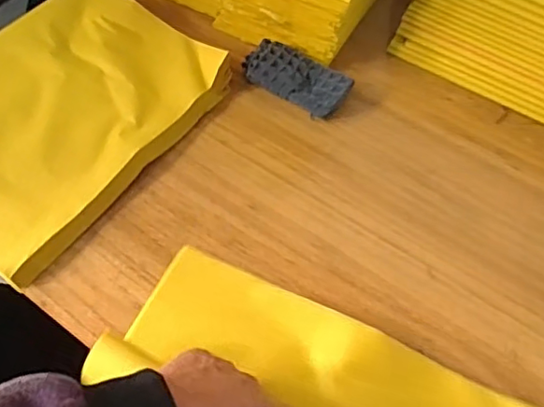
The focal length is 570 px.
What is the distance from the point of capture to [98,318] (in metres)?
0.451

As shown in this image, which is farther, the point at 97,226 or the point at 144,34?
the point at 144,34

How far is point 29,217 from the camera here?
1.561ft

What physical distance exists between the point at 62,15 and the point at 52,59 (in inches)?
2.50

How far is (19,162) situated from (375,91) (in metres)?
0.357

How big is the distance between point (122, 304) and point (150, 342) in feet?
0.138

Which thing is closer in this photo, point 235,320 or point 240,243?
point 235,320

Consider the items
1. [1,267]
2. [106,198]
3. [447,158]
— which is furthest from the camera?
[447,158]

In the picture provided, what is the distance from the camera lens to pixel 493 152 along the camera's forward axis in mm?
565

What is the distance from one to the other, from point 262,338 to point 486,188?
0.258m

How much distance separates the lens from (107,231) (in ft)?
1.617

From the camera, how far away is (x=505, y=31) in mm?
561

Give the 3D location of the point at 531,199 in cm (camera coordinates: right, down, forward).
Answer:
(24.1, -0.5, 54.4)

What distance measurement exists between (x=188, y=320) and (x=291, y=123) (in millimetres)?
224

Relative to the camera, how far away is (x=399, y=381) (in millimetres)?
433

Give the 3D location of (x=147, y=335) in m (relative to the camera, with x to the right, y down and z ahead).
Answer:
(-0.095, 0.100, 0.442)

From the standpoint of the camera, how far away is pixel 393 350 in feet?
1.460

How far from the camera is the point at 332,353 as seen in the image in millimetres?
444

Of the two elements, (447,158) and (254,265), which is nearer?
(254,265)

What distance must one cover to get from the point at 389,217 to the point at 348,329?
4.71 inches

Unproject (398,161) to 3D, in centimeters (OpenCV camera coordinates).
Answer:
(12.2, -4.2, 55.6)

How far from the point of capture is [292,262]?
49.3cm

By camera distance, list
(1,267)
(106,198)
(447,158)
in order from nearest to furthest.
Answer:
(1,267), (106,198), (447,158)
